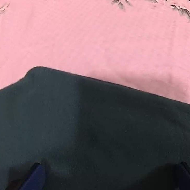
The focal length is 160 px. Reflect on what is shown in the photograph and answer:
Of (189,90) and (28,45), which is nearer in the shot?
(189,90)

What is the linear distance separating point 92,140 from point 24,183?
0.06 m

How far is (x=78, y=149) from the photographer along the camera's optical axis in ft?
0.36

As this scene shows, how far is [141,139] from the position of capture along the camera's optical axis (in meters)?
0.11

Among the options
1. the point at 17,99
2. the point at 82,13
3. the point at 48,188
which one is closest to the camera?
the point at 48,188

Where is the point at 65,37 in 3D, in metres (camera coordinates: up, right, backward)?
(0.071, -0.037, -0.187)

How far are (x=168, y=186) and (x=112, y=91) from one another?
8.8 cm

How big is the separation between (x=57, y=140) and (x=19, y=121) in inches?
1.46

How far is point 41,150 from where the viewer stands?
11.0 centimetres

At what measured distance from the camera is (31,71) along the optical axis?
13.4 centimetres

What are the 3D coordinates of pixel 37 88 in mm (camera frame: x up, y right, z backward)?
(7, -48, -128)

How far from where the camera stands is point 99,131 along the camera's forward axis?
0.12 meters

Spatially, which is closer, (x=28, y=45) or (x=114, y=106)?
(x=114, y=106)

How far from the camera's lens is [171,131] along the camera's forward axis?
0.11m

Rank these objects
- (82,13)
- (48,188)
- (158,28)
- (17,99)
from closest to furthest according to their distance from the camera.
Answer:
(48,188) < (17,99) < (158,28) < (82,13)

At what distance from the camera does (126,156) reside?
0.11m

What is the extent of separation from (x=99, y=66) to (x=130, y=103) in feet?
0.18

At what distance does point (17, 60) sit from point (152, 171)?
0.620 feet

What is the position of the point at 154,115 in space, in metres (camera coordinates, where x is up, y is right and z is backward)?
(-0.015, 0.047, -0.121)

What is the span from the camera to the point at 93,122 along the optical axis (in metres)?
0.12

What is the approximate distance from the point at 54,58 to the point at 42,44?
0.04 m

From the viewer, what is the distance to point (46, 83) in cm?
12.9

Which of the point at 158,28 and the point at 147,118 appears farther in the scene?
the point at 158,28
